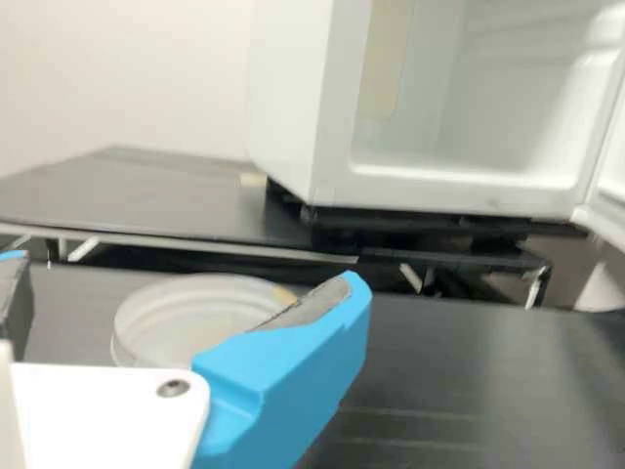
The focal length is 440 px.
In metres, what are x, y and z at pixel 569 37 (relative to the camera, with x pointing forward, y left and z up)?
(0.484, -0.282, 0.215)

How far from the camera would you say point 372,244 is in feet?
1.424

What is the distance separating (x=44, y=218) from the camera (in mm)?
402

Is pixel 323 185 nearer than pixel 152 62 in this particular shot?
Yes

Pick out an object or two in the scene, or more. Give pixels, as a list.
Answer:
- petri dish (187, 318)

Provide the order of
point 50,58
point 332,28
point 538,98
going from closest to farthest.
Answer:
point 332,28 → point 538,98 → point 50,58

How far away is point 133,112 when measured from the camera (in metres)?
0.998

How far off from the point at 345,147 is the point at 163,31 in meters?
0.761

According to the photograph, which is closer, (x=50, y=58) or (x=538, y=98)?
(x=538, y=98)

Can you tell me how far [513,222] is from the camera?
1.508ft

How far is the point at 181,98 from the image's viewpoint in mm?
998

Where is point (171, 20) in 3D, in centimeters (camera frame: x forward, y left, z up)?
(95.2, 30.3, 45.9)

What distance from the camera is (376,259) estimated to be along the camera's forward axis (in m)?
0.414

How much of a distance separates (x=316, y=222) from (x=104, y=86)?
2.622ft

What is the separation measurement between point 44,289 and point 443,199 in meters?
0.333

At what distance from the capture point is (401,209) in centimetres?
42.0

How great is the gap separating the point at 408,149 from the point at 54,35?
0.792 metres

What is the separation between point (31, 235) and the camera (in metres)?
0.396
